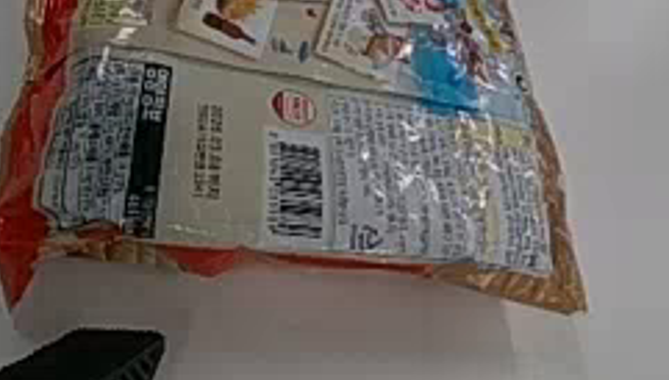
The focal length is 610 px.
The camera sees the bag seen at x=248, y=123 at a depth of 19.5 cm.
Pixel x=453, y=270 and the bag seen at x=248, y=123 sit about 8.5 cm from each other.
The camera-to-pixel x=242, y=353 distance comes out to 20.7 cm.
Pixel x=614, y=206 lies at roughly 31.7 cm from the camera.
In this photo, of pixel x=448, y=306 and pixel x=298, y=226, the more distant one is pixel x=448, y=306.
